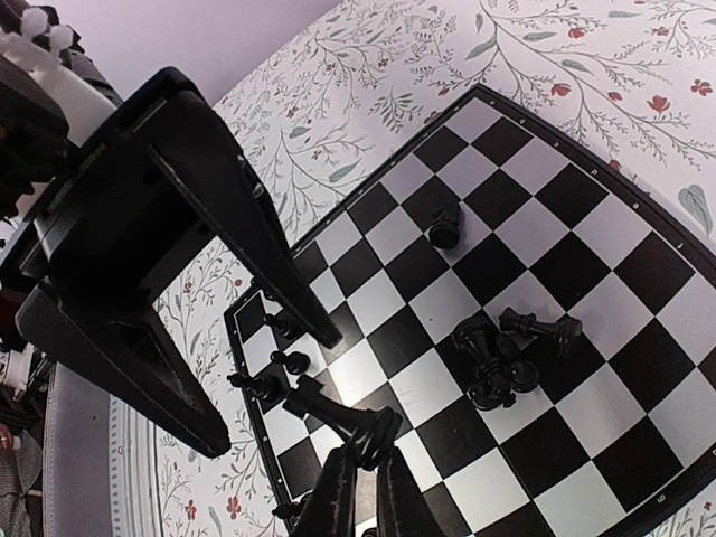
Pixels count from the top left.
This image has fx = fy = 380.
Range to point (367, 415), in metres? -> Roughly 0.086 m.
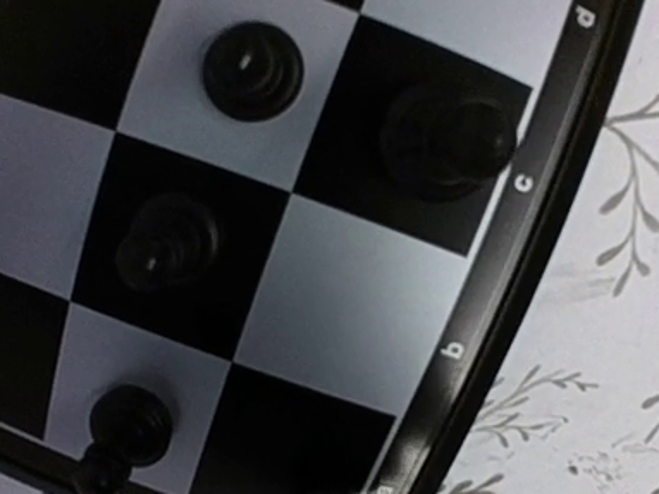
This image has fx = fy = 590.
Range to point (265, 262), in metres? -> Roughly 0.098 m.
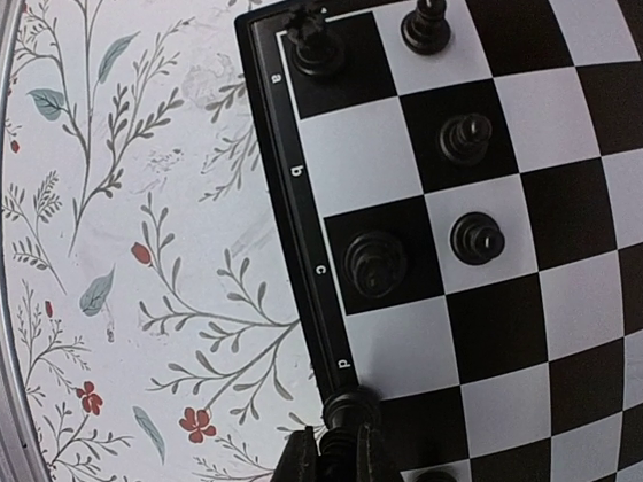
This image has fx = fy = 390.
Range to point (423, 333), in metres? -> Roughly 0.118 m.
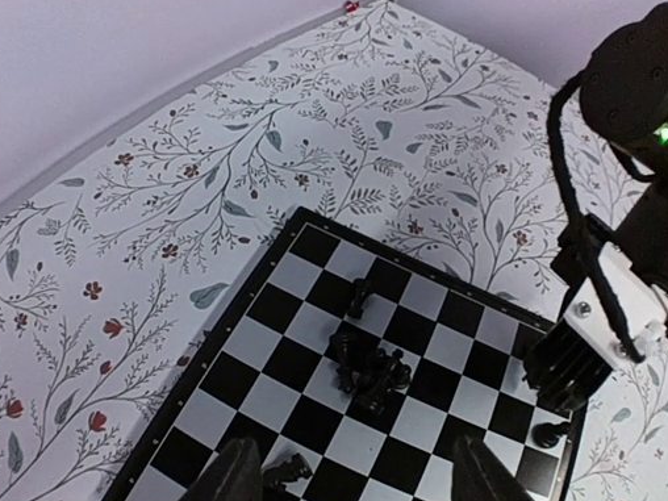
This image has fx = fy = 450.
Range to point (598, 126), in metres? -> Roughly 0.164 m.
